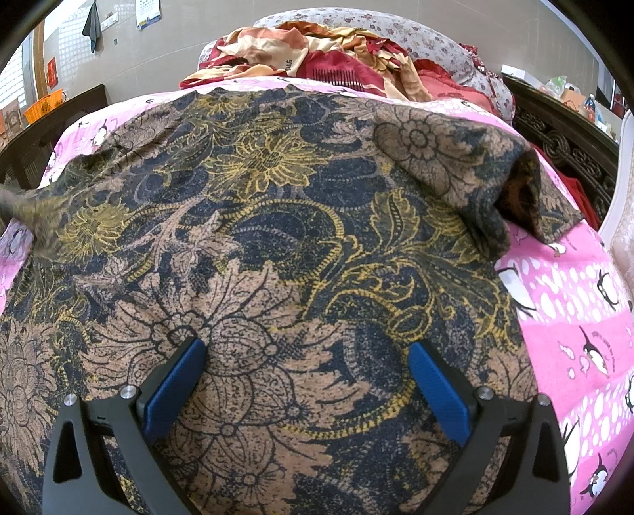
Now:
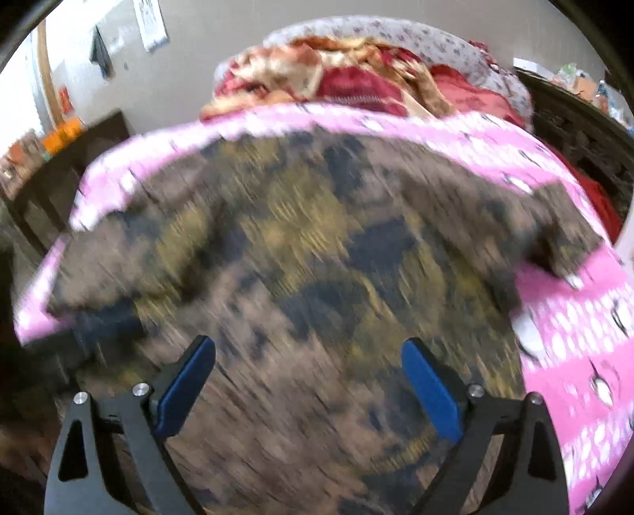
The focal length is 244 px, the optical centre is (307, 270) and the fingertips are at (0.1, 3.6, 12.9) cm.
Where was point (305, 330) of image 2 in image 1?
[262, 262]
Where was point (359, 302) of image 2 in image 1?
[325, 234]
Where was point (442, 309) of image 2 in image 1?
[419, 246]
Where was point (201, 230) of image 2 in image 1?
[163, 171]
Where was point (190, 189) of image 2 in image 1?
[158, 136]
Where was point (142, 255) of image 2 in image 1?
[100, 195]
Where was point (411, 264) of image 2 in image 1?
[384, 202]
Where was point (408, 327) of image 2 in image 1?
[381, 261]
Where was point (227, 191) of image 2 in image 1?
[195, 136]
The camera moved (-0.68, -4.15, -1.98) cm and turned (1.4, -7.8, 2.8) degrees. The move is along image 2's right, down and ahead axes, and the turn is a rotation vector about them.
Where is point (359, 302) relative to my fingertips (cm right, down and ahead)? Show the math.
Match in image 1: (325, 234)
Lens distortion: small
Corrected for the turn = (325, 234) rotated by (-1.4, 7.8, -2.8) degrees = (357, 238)
Disparity in y = 238 - 302 = -64 px
Pixels from centre = 238 - 270 = -32 px
Depth = (focal length * move down - pixels from centre * move ahead) / disparity = (244 * (-4.15) - (-32) * (-1.98)) / (-64) = (-1012.6 - 63.36) / (-64) = -1075.96 / (-64) = 16.8 cm
Right of the camera = (x - centre x) * depth / focal length = (359 - 307) * 16.8 / 244 = 3.6 cm
Down from the camera = (y - centre y) * depth / focal length = (302 - 270) * 16.8 / 244 = 2.2 cm
From the fingertips = (right, down, depth) - fingertips = (3.6, 2.2, 16.8) - (0.1, 3.6, 12.9) = (3.5, -1.4, 3.9) cm
Between the fingers? no
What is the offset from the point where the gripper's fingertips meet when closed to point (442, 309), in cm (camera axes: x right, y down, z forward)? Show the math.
Match in image 1: (419, 246)
Lens distortion: too large to triangulate
Depth by eye ≈ 14.6 cm
Right of the camera ≈ 9.2 cm
Down from the camera ≈ 2.7 cm
From the fingertips = (right, down, depth) - fingertips = (9.2, 2.7, 14.6) - (0.1, 3.6, 12.9) = (9.1, -0.9, 1.7) cm
Between the fingers? no
